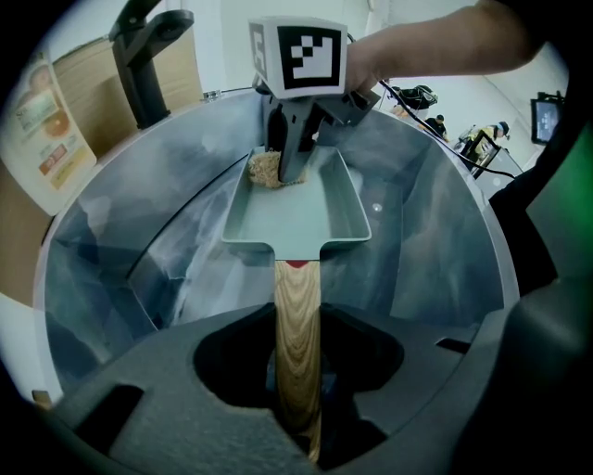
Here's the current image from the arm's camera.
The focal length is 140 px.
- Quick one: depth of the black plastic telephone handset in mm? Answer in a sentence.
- I can't find the black plastic telephone handset in this picture.
- Find the distance between the light wooden handle and the camera. (in mm) Answer in a sentence.
- Measured from the camera, the light wooden handle is 95 millimetres away.
- Say the depth of the pale green rectangular pan. (in mm) Answer in a sentence.
- The pale green rectangular pan lies at roughly 188 millimetres from the camera.
